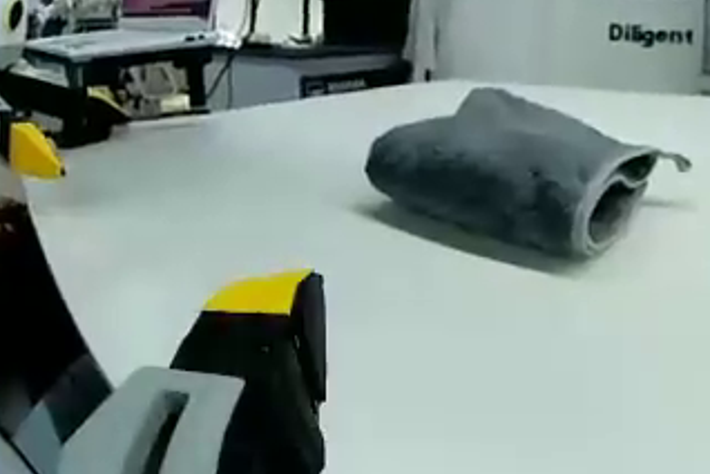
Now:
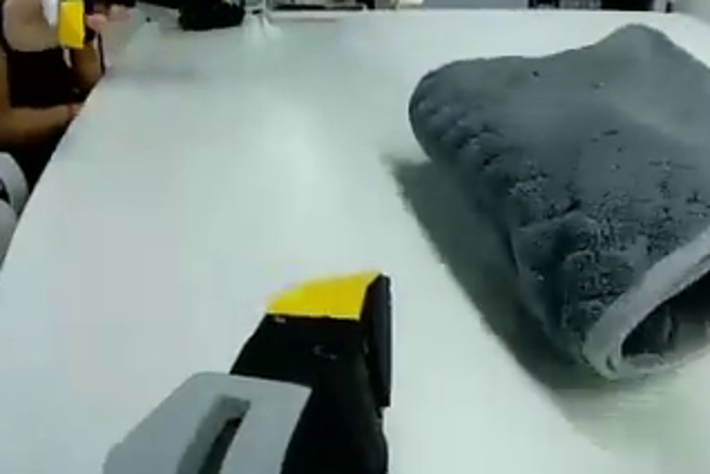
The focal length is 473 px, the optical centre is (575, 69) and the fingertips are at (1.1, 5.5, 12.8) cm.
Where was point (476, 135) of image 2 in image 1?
[453, 160]
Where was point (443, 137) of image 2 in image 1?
[426, 170]
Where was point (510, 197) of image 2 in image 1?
[497, 184]
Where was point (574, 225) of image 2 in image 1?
[543, 179]
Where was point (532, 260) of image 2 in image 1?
[525, 210]
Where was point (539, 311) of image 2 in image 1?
[535, 231]
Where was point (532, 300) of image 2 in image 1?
[529, 226]
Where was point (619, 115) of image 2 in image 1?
[526, 134]
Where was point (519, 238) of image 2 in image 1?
[511, 205]
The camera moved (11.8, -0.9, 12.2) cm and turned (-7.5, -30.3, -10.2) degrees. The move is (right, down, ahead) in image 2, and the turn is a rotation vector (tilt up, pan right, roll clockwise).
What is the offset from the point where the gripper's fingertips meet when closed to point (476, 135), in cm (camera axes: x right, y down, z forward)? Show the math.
Match in image 1: (453, 160)
Lens distortion: small
With the camera's turn undone = (453, 160) rotated by (7.5, 30.3, 10.2) degrees = (699, 96)
Parallax in x = 699 - 476 = 223 px
Pixels from centre = 699 - 575 = 124 px
Depth = (focal length * move right - pixels from centre * move ahead) / parallax = (473 * 11.8 - 124 * 12.2) / 223 = (5581.4 - 1512.8) / 223 = 4068.6 / 223 = 18.2 cm
Right of the camera = (x - centre x) * depth / focal length = (476 - 575) * 18.2 / 473 = -3.8 cm
Down from the camera = (y - centre y) * depth / focal length = (135 - 69) * 18.2 / 473 = 2.5 cm
From the fingertips = (right, down, depth) - fingertips = (-3.8, 2.5, 18.2) - (1.1, 5.5, 12.8) = (-4.9, -3.0, 5.4) cm
Is that point where the fingertips would close? no
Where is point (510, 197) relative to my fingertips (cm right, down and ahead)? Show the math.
Match in image 1: (497, 184)
Lens distortion: small
With the camera's turn undone = (497, 184) rotated by (7.5, 30.3, 10.2) degrees = (739, 130)
Parallax in x = 739 - 510 = 229 px
Pixels from centre = 739 - 575 = 164 px
Depth = (focal length * move right - pixels from centre * move ahead) / parallax = (473 * 11.8 - 164 * 12.2) / 229 = (5581.4 - 2000.8) / 229 = 3580.6 / 229 = 15.6 cm
Right of the camera: about -2.2 cm
Down from the camera: about 4.4 cm
From the fingertips = (right, down, depth) - fingertips = (-2.2, 4.4, 15.6) - (1.1, 5.5, 12.8) = (-3.3, -1.1, 2.8) cm
Is that point where the fingertips would close? no
